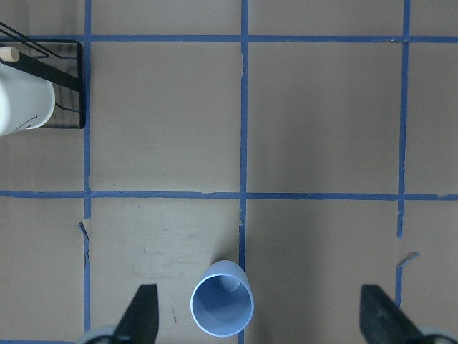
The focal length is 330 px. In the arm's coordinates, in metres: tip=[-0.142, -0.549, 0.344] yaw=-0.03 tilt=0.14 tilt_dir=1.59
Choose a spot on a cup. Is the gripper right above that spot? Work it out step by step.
Cup: pixel (222, 309)
Spot straight below the gripper: (242, 215)
Gap right in the image ≈ -0.031 m
Gap up in the image ≈ -0.126 m
Image right, in the arm's axes = (cos(yaw), sin(yaw)) = (cos(-0.03), sin(-0.03)) = (1.000, -0.030)
Image up, in the arm's axes = (-sin(yaw), cos(yaw)) = (0.030, 1.000)
Move = gap right * image right + gap up * image up = -0.031 * (1.000, -0.030) + (-0.126) * (0.030, 1.000) = (-0.035, -0.125) m
New position = tip + move = (-0.142, -0.549) + (-0.035, -0.125) = (-0.177, -0.674) m
Distance to move = sqrt((-0.035)^2 + (-0.125)^2) = 0.130 m
Lined up (within 0.02 m)? 0.130 >= 0.02, so no
